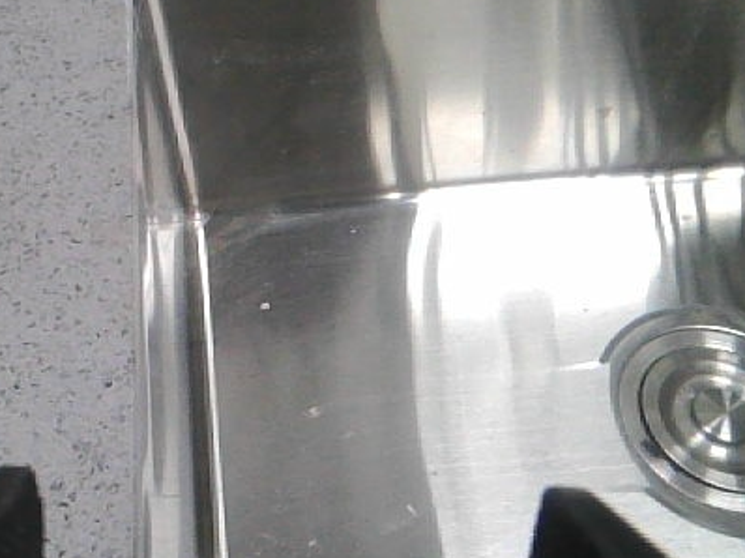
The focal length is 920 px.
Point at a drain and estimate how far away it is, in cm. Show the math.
Pixel: (723, 416)
Edge pixels: (709, 312), (741, 530)
Span in the image = √((741 - 709)² + (530 - 312)²) = 220 px
Real span ≈ 12.3 cm
Distance from the camera = focal length · real span / span in the image = 920 · 12.3 / 220 = 51.4 cm
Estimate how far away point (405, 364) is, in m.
0.510
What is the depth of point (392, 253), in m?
0.547
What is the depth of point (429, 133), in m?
0.528
